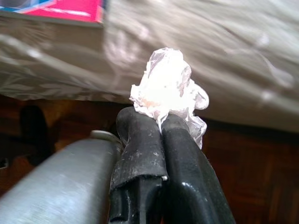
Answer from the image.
depth to the colourful book at (x=56, y=9): 18 centimetres
closer to viewer the spot at (x=288, y=113) vs the spot at (x=140, y=46): the spot at (x=140, y=46)
closer one (the spot at (x=74, y=34), the crumpled white tissue at (x=166, y=85)): the crumpled white tissue at (x=166, y=85)
Distance (the spot at (x=288, y=113), the colourful book at (x=56, y=9)): 30 centimetres
